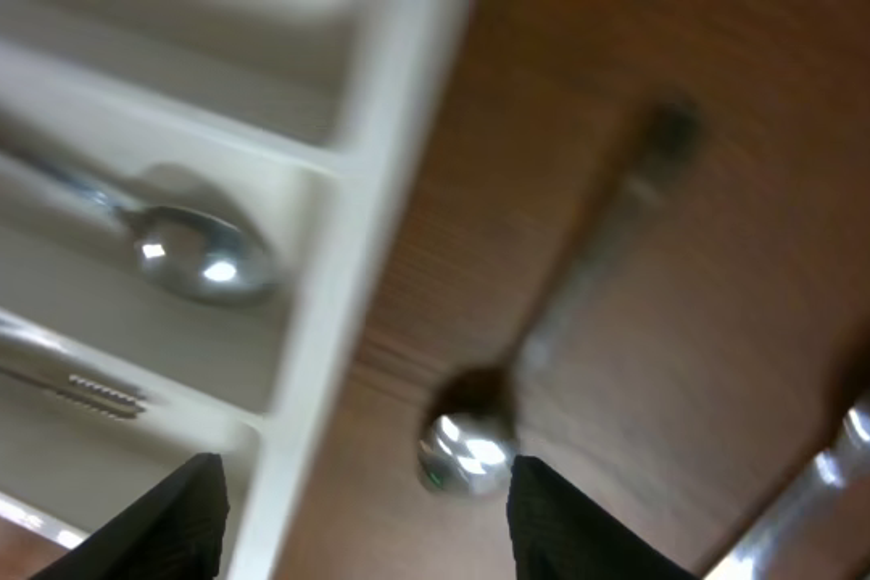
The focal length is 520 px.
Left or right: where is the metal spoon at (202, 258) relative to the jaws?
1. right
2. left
2. left
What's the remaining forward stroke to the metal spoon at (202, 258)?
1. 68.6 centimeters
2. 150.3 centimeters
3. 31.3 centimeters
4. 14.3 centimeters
4. 14.3 centimeters
